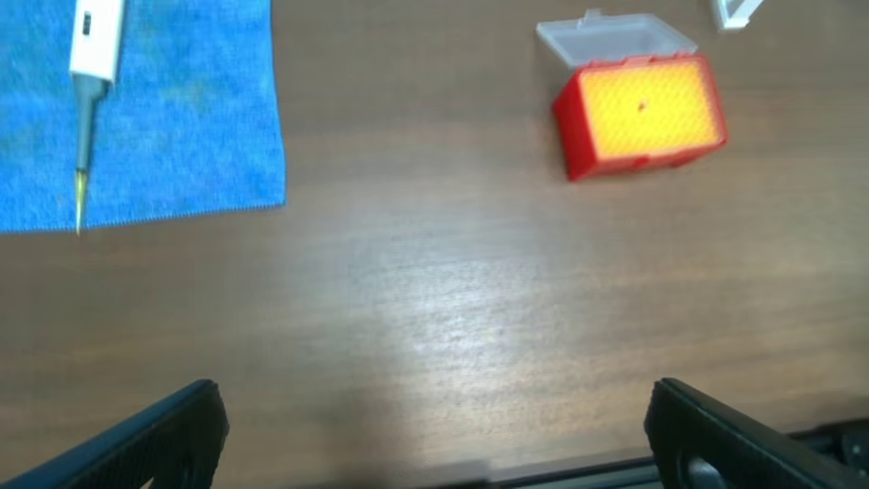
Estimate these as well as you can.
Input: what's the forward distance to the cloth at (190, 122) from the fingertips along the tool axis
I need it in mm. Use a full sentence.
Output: The axial distance from the jaws to the cloth at (190, 122) is 311 millimeters.
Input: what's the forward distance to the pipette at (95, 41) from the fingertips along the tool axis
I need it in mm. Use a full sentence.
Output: The axial distance from the jaws to the pipette at (95, 41) is 322 millimeters.
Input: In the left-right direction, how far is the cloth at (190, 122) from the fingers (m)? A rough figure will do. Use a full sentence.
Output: The horizontal offset in the image from the tool tip to the cloth at (190, 122) is 0.23 meters left.
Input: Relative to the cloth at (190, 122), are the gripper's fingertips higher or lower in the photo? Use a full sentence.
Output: The gripper's fingertips are lower in the photo.
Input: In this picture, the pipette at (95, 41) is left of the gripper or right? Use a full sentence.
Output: In the photo, the pipette at (95, 41) is found to the left of the gripper.
